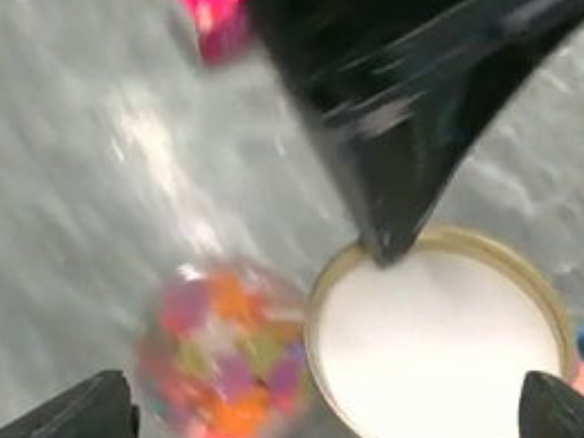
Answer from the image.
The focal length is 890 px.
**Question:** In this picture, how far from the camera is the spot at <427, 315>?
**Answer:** 282 millimeters

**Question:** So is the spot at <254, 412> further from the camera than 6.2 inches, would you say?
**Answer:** yep

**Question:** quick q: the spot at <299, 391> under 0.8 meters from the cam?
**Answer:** yep

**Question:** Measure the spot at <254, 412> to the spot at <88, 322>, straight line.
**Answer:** 98 millimeters

